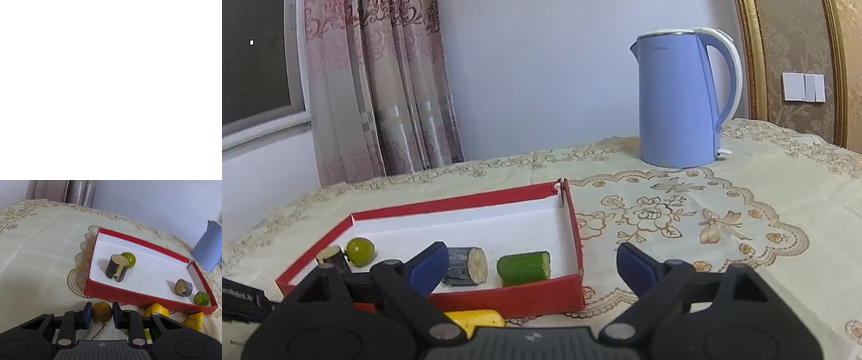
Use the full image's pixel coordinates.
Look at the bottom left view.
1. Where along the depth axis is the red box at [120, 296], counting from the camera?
17.4 centimetres.
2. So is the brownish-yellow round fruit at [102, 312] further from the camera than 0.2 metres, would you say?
Nope.
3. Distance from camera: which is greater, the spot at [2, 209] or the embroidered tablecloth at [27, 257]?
The spot at [2, 209].
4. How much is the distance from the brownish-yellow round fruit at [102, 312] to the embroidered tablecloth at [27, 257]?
17.3 centimetres.
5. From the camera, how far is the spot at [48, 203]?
44.1 centimetres.
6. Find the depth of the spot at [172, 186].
82.6 centimetres.
